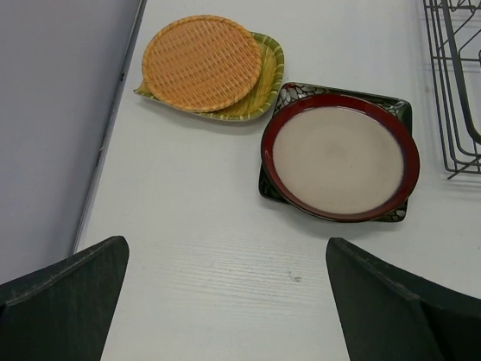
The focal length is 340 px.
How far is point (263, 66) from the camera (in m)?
0.513
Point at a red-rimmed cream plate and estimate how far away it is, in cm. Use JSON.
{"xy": [341, 157], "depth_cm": 44.9}
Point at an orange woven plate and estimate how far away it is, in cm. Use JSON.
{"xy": [203, 60], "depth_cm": 51.4}
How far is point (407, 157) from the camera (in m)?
0.435
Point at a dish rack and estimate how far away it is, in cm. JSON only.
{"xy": [471, 25], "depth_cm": 54.6}
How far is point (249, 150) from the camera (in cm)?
48.9
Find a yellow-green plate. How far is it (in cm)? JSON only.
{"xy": [256, 103], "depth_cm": 49.1}
